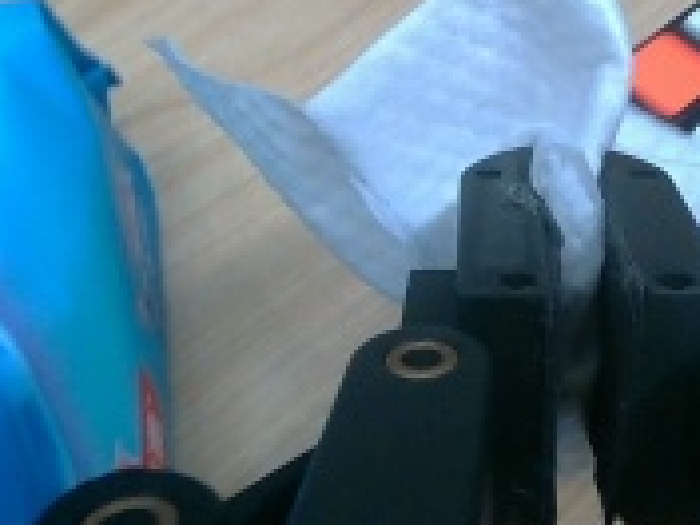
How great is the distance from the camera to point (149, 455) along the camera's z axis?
0.154m

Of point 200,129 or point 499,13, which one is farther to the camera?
point 200,129

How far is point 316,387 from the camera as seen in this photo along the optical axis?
0.187 meters

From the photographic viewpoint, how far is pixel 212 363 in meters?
0.194

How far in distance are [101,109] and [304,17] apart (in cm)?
7.8

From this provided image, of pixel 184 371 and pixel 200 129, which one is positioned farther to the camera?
pixel 200 129

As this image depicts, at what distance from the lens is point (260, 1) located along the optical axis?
0.250 meters

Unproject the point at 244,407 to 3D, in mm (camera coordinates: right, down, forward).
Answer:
(-21, 30, 188)

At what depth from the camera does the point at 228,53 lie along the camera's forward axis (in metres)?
0.241

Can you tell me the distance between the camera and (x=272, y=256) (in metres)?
0.205

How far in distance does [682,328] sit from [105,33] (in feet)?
0.717

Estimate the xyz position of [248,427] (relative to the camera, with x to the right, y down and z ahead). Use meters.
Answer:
(-0.020, 0.034, 0.185)

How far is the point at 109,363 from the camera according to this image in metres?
0.148

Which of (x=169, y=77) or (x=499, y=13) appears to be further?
(x=169, y=77)

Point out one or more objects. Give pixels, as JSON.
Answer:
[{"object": "white wet wipe", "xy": [491, 93]}]

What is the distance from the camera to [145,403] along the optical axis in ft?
0.516
